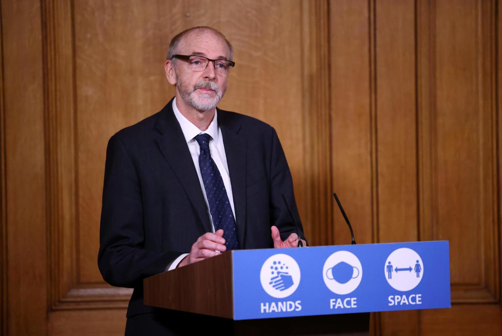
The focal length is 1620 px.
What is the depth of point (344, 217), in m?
3.72
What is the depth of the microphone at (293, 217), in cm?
365.7
